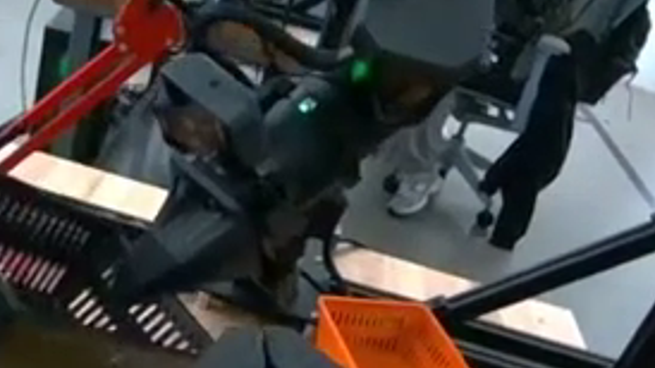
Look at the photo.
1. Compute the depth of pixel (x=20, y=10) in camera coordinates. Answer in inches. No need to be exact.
It's 149 inches away.
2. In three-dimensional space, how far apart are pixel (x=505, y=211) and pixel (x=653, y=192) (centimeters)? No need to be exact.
Best guess: 115 centimeters.
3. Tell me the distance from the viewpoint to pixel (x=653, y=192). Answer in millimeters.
It's 3690 millimeters away.
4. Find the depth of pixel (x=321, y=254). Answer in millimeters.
Roughly 780 millimeters.
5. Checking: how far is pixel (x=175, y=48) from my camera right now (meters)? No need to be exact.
Roughly 0.62 meters from the viewpoint.
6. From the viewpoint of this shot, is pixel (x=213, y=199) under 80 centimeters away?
Yes.
